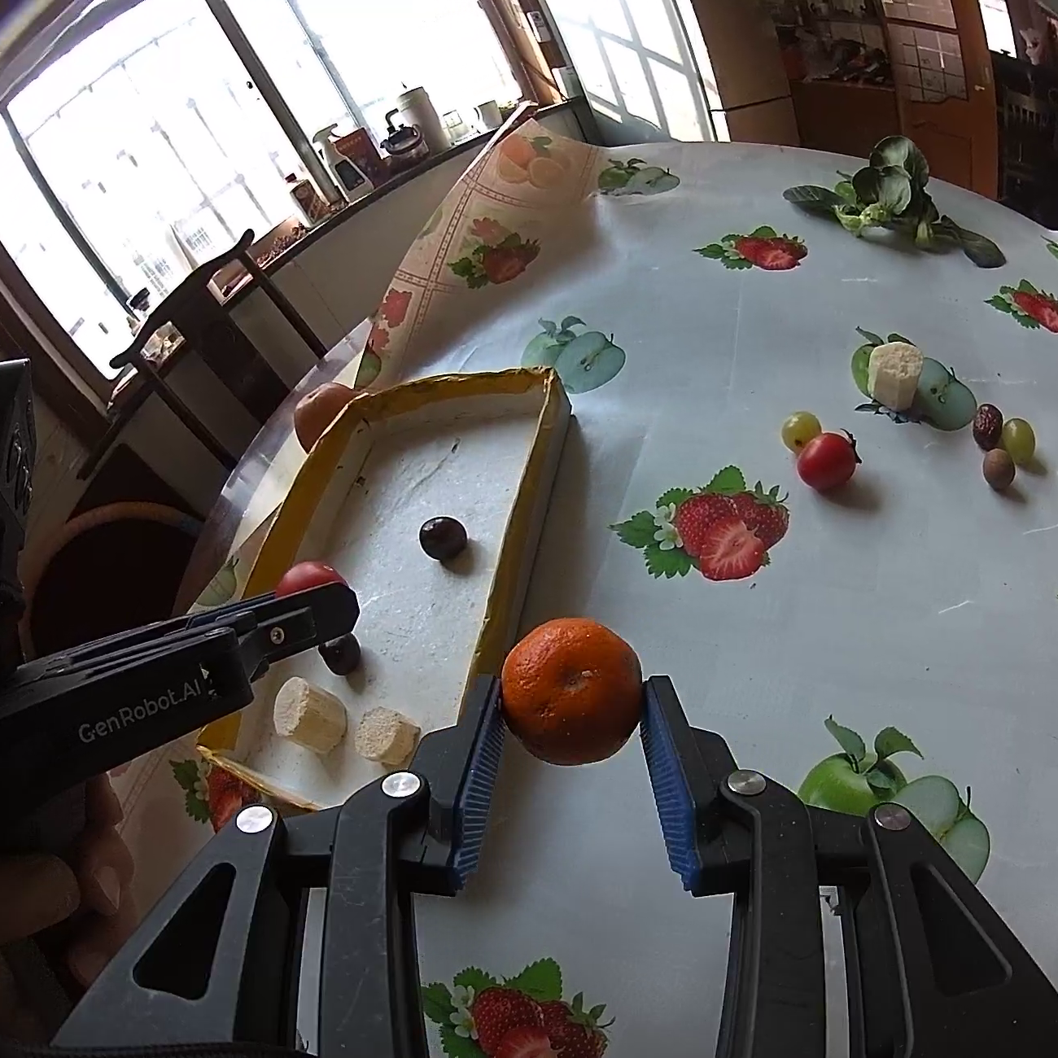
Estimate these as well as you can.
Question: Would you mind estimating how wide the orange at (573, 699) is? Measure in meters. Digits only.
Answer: 0.03

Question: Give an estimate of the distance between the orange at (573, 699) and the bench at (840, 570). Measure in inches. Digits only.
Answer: 7

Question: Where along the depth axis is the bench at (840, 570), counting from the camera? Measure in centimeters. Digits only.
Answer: 22

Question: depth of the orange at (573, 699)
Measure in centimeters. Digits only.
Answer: 11

